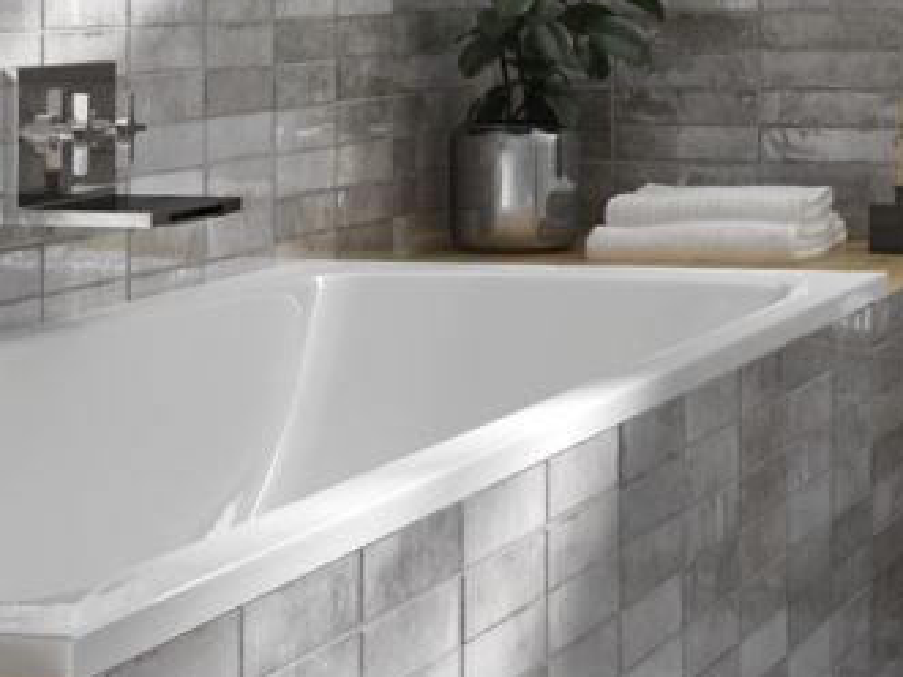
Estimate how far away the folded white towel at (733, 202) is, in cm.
459.6
